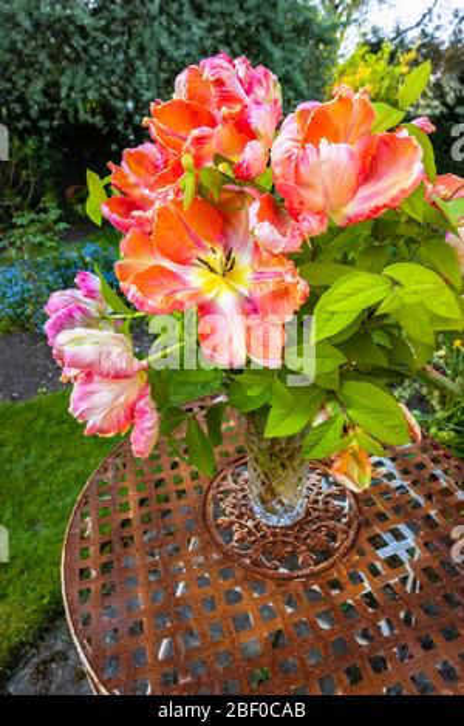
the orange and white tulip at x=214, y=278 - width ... 14.3 cm
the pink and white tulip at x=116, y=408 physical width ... 8.5 cm
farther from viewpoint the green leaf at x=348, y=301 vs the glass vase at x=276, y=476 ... the glass vase
